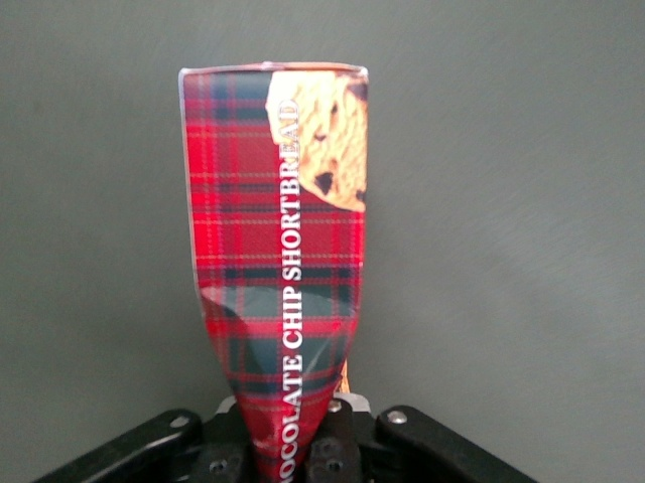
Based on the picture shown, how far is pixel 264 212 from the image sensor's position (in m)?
0.09

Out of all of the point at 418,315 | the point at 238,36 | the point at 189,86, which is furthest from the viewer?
the point at 418,315

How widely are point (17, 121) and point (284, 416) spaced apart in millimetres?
159

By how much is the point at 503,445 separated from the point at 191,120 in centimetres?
19.8

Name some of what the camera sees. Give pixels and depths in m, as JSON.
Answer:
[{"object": "red cookie box", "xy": [277, 251], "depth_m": 0.090}]

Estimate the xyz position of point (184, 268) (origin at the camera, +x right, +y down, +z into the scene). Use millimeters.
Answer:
(-61, 9, 168)

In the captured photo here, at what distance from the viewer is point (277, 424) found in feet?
0.30

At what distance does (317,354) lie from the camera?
0.09 meters

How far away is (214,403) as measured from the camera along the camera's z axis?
0.591 feet

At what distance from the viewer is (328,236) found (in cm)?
9.0

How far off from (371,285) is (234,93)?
0.11m

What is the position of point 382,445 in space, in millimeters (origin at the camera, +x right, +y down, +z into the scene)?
(16, 54, 106)

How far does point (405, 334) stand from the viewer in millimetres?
176

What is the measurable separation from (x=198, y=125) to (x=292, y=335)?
2.00 inches

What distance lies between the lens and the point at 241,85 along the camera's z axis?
0.270 ft

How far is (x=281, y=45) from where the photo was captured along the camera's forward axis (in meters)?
0.16

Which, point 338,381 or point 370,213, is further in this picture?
point 370,213
